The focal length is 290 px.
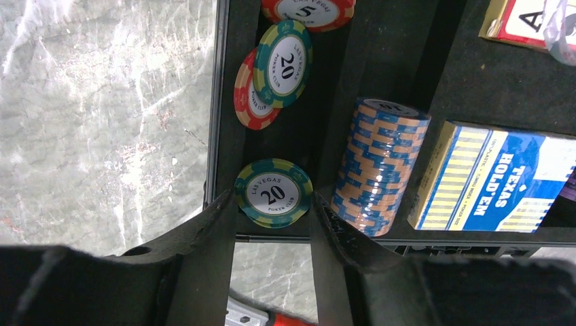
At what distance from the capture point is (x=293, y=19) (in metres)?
0.13

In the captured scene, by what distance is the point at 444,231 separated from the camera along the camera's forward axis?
0.19 meters

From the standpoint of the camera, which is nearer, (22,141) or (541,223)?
(22,141)

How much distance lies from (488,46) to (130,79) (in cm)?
19.1

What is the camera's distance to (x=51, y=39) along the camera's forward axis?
0.15 m

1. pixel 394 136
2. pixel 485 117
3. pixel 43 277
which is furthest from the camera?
pixel 485 117

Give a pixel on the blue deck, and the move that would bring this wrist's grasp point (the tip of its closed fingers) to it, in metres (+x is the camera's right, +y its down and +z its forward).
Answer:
(489,178), offset (0.121, -0.010, 0.016)

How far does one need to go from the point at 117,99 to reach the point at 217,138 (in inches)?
3.14

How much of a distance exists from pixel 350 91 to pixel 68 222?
0.21 meters

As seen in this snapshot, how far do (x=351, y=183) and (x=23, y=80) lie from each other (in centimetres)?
18.8

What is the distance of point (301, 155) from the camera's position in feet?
0.58

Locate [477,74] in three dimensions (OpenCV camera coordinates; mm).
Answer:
(96, -45, 146)

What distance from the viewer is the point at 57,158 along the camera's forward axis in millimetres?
181

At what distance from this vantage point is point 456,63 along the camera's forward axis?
0.14 m

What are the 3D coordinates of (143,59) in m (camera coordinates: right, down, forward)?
(-0.082, -0.060, 0.166)

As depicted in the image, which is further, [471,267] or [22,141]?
[22,141]

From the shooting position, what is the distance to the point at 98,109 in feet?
0.57

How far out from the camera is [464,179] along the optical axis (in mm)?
163
